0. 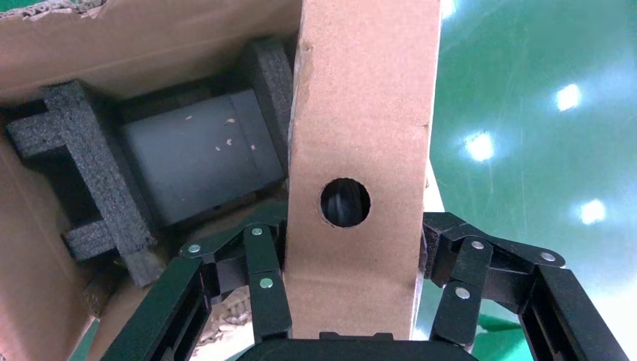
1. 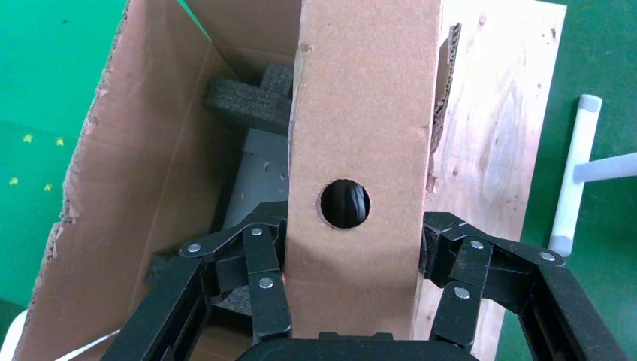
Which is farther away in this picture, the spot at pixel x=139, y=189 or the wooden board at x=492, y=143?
the wooden board at x=492, y=143
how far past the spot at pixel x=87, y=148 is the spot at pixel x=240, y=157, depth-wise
9.6 inches
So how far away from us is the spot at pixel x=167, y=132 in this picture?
16.1 inches
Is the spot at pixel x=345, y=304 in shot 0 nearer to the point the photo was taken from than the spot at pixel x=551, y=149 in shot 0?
yes
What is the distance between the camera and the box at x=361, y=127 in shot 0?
4.4 inches
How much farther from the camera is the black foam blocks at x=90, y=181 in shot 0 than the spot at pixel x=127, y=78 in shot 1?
2.6 inches
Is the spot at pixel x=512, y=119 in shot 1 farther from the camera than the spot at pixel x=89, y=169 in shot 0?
yes
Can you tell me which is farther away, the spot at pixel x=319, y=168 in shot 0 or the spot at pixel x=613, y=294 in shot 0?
the spot at pixel x=613, y=294 in shot 0
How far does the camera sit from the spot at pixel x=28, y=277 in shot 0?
12.9 inches
